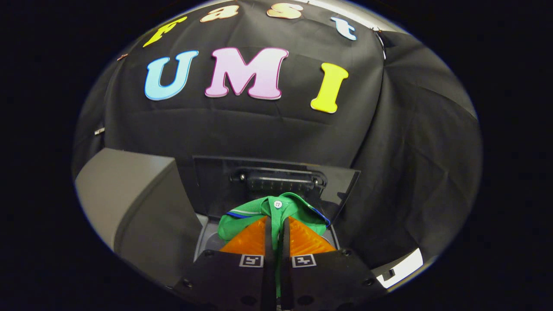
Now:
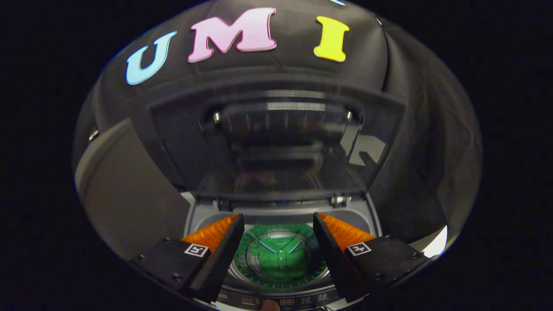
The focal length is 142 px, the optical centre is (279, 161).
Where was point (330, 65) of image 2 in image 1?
[322, 117]
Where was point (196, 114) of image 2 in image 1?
[229, 171]
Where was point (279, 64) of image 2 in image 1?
[279, 114]
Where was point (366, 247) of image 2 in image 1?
on the gripper
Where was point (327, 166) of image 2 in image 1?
hidden
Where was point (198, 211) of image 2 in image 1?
[211, 229]
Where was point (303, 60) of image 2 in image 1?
[300, 112]
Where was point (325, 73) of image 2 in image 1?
[317, 124]
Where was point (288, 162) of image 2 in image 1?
hidden
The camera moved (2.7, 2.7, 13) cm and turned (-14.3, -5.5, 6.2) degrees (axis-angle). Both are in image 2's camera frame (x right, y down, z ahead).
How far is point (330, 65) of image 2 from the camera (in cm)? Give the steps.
In image 1: (322, 117)
Lens distortion: too large to triangulate
Depth by eye ≈ 44.8 cm
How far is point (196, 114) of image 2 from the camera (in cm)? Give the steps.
In image 1: (229, 171)
Lens distortion: too large to triangulate
Depth by eye ≈ 15.4 cm
